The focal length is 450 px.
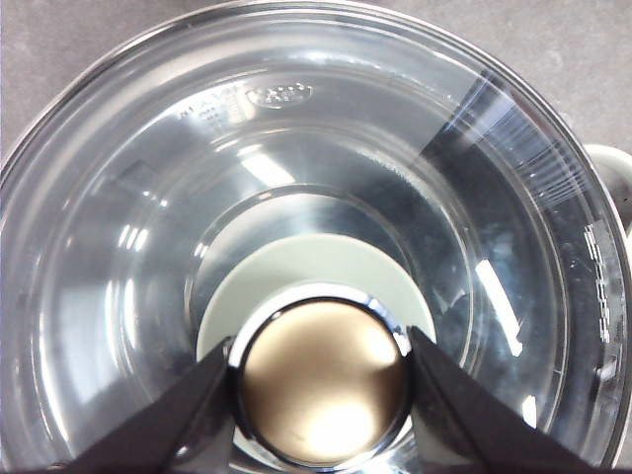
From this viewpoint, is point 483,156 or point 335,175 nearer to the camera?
point 483,156

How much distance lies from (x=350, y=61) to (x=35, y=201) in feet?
0.390

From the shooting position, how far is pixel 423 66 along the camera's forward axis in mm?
166

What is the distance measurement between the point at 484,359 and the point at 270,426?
16.3 centimetres

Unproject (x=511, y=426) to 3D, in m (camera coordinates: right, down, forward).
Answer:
(0.030, 0.032, 0.075)

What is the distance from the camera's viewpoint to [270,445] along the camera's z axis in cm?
9.4

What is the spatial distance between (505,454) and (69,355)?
0.529 feet

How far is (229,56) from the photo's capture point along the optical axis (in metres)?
0.158

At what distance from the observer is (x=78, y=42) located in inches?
11.34

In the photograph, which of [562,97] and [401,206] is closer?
[401,206]

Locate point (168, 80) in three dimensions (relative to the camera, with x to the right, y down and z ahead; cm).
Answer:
(-5.6, -5.4, 15.7)

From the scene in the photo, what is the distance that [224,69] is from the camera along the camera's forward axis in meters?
0.161

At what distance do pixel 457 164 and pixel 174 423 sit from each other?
0.167 m

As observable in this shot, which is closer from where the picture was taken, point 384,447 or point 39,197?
point 384,447

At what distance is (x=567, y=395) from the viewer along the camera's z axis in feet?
0.594

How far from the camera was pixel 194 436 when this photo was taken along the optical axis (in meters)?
0.077

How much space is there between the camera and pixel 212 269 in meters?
0.254
